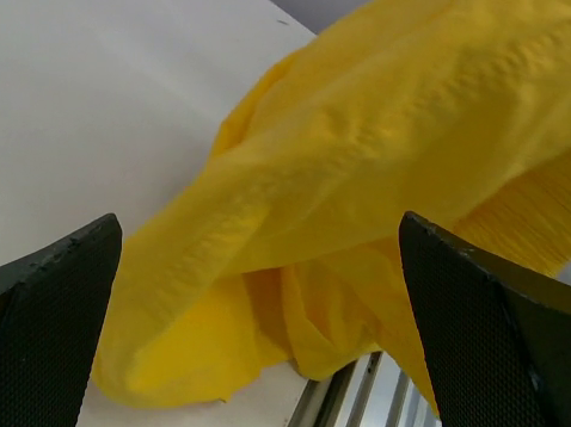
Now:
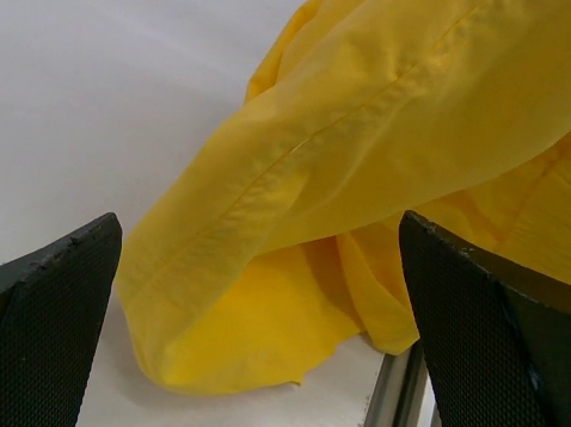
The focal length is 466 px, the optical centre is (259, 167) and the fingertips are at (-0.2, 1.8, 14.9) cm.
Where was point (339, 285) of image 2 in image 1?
[275, 314]
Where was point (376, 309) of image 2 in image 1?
[305, 339]
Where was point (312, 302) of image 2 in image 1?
[248, 329]
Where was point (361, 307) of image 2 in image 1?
[293, 335]
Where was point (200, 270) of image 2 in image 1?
[174, 282]
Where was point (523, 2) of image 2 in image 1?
[455, 99]
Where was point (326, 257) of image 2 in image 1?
[265, 289]
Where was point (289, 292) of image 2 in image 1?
[228, 316]
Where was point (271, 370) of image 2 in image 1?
[208, 385]
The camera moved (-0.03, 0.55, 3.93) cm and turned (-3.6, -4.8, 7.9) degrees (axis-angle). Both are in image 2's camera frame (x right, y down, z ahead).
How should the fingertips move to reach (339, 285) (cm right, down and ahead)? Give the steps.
Same point in image 1: (275, 314)
Lens distortion: small
Corrected for the turn = (275, 314) rotated by (3.6, 4.8, -7.9) degrees = (331, 277)
Disparity in x = 331 − 339 = -8 px, too small to triangulate
Depth by eye ≈ 32.4 cm
Right of the camera = (x − centre x) × depth / focal length = (339 − 259) × 32.4 / 466 = 5.6 cm
Down from the camera = (y − centre y) × depth / focal length = (285 − 167) × 32.4 / 466 = 8.2 cm
From the fingertips = (right, down, depth) − fingertips = (5.6, 8.2, 32.4) − (-0.2, 1.8, 14.9) = (5.8, 6.4, 17.5) cm
Between the fingers? no
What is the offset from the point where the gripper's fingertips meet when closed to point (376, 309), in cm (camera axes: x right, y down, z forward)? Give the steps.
Same point in image 1: (305, 339)
Lens distortion: small, but the parallax is too slight for a reliable depth
Depth by eye ≈ 30.1 cm
Right of the camera ≈ 7.7 cm
Down from the camera ≈ 9.3 cm
From the fingertips = (right, down, depth) − fingertips = (7.7, 9.3, 30.1) − (-0.2, 1.8, 14.9) = (7.9, 7.5, 15.2) cm
Between the fingers? no
